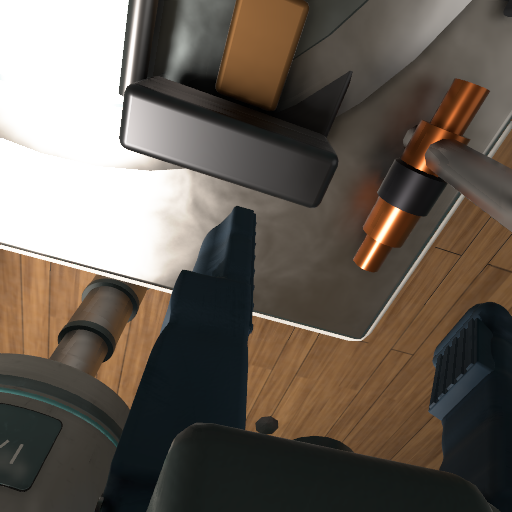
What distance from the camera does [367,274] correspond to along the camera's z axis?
349 millimetres

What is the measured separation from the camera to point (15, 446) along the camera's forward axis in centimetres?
43.5

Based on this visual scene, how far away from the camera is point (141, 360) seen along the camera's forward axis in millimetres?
1882

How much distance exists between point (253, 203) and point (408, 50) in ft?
0.519

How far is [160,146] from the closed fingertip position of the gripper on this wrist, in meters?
0.081

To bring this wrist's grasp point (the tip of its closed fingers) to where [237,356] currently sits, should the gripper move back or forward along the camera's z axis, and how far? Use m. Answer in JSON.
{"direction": "back", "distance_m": 0.077}

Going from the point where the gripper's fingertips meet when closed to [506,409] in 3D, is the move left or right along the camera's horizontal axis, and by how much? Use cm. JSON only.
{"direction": "right", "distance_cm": 7.1}

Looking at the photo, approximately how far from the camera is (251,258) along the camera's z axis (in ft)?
0.363

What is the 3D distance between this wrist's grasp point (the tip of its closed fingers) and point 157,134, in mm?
84

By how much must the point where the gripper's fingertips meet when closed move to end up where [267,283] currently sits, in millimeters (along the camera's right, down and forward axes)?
(16, 33, 207)

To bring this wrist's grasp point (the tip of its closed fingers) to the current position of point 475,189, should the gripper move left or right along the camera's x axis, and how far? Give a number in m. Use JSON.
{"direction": "right", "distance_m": 0.120}

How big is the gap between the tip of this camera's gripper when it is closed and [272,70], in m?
0.119

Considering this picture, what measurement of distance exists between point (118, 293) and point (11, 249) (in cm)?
50.7

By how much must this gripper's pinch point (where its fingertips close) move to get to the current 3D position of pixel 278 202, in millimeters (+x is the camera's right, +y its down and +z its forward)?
(24, -42, 160)

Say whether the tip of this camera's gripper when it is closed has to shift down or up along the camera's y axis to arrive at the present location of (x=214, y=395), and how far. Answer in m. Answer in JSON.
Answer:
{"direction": "down", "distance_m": 0.031}

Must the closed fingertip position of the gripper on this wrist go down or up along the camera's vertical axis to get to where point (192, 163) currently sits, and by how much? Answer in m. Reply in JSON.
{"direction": "up", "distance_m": 0.046}

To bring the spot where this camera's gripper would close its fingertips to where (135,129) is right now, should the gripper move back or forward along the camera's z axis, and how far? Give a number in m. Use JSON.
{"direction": "forward", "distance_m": 0.033}

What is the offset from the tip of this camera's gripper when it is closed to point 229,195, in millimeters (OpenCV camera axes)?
(-19, -48, 158)

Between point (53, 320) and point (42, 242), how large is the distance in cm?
165.3

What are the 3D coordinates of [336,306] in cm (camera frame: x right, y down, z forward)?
(8.6, 5.4, 37.2)
